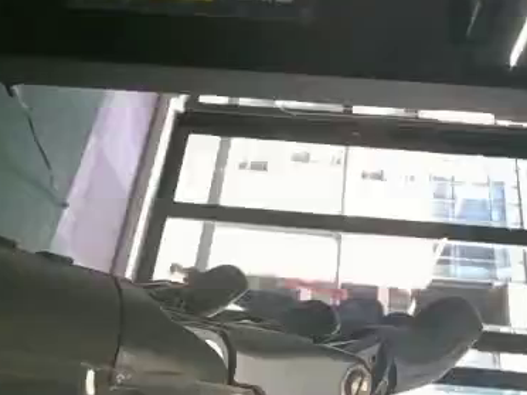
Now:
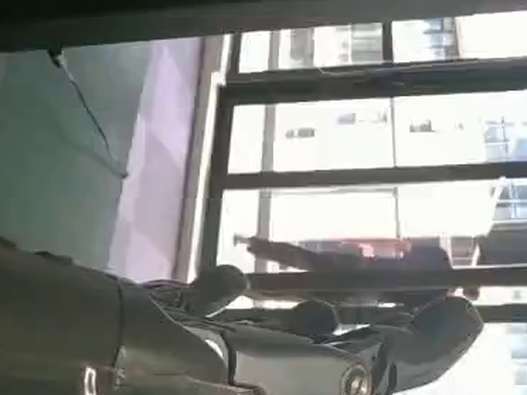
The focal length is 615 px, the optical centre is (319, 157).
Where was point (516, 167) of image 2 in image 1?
[459, 229]
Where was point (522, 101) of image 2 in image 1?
[471, 165]
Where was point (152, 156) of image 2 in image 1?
[98, 179]
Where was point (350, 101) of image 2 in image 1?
[306, 143]
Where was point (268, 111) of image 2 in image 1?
[223, 142]
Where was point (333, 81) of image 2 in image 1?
[293, 122]
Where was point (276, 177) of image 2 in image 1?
[222, 211]
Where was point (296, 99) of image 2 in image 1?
[252, 135]
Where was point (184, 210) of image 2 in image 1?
[125, 232]
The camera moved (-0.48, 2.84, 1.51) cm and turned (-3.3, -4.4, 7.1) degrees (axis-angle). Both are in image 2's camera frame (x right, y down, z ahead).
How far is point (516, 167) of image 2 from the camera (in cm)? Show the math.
Match in image 1: (459, 229)
Lens distortion: small
Corrected for the turn = (459, 229) rotated by (3.3, 4.4, -7.1) degrees = (515, 173)
Disparity in y = 173 - 167 = 6 px, too small to triangulate
Depth by eye ≈ 281.3 cm
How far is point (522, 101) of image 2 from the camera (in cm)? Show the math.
Match in image 1: (471, 165)
Lens distortion: small
Corrected for the turn = (471, 165) rotated by (3.3, 4.4, -7.1) degrees = (520, 107)
Disparity in y = 107 - 101 = 6 px, too small to triangulate
Depth by eye ≈ 293.0 cm
